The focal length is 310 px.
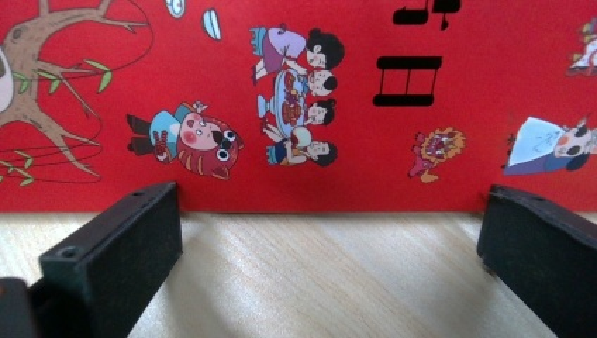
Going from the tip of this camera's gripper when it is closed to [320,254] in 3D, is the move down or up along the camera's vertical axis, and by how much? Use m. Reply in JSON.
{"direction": "down", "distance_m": 0.020}

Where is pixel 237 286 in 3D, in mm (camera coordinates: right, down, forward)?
(-18, 35, 92)

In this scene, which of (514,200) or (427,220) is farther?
(427,220)

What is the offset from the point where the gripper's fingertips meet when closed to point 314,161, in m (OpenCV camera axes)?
(-0.004, -0.009, -0.032)

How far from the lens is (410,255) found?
95 millimetres

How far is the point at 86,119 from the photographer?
0.077m

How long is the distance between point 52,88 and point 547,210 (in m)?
0.118

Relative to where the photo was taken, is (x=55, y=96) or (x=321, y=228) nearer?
(x=55, y=96)

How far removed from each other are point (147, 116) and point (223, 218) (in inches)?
1.55

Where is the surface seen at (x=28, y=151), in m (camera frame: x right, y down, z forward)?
(-0.072, -0.005, 0.081)

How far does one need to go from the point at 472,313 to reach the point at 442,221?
0.028 metres

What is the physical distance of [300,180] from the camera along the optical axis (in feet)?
0.272

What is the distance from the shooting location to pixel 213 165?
0.082 meters

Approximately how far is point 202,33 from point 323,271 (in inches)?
2.86

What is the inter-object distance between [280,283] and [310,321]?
13 millimetres

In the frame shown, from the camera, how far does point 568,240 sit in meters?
0.060

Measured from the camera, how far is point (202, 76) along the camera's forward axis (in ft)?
0.233

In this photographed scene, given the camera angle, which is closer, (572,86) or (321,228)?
(572,86)

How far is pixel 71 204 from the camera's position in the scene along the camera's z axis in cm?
8.8

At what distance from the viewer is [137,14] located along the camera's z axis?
0.066 meters

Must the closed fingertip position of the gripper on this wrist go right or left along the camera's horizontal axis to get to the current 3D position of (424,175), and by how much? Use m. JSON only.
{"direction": "right", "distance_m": 0.025}

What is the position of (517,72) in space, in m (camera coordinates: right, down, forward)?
(0.050, -0.022, 0.069)

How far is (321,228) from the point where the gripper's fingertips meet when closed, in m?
0.018

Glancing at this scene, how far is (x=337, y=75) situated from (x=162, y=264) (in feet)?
0.204

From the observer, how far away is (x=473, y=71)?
69mm
